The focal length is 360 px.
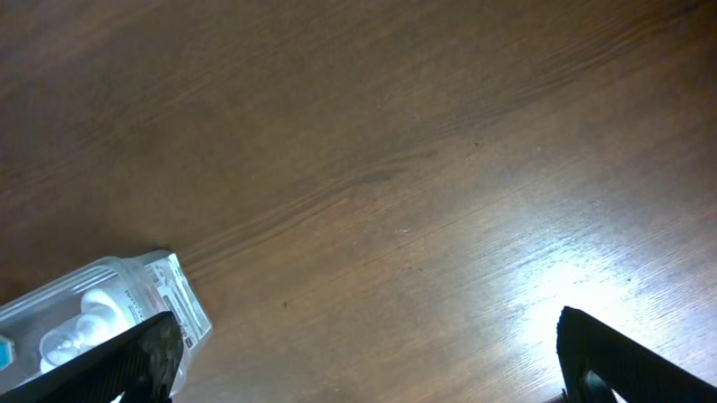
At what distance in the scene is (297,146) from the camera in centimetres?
38.9

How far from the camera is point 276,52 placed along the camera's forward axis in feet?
1.253

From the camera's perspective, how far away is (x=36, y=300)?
12.30 inches

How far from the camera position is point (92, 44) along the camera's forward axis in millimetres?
385

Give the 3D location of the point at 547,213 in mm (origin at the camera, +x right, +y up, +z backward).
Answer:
(207, -14, -390)

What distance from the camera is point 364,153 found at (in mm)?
388

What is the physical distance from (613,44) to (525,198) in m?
0.183

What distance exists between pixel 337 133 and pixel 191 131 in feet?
0.519

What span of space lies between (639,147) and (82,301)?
565 mm

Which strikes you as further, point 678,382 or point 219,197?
point 219,197

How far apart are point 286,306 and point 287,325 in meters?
0.022

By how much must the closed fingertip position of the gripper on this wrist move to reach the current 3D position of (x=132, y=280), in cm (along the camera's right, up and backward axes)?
(-18.7, -3.3, -20.9)

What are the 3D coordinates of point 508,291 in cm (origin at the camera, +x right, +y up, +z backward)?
(16.8, -10.0, -39.7)

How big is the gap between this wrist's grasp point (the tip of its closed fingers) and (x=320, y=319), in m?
0.325

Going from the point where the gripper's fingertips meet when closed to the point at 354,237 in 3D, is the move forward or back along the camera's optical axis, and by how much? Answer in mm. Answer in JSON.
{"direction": "forward", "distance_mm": 300}

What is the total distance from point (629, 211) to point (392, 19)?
325 mm

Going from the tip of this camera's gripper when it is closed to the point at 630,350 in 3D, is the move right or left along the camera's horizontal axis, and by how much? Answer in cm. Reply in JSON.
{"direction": "right", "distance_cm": 5.5}

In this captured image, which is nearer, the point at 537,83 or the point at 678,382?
the point at 678,382

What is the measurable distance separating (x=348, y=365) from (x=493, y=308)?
173 mm

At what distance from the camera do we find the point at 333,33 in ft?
1.244

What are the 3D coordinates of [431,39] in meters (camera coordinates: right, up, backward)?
(0.080, 0.168, -0.378)

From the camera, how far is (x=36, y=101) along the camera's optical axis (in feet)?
1.281

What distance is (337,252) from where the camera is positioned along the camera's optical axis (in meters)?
0.397

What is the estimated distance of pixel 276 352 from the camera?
0.407m

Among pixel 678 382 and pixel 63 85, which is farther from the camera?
pixel 63 85
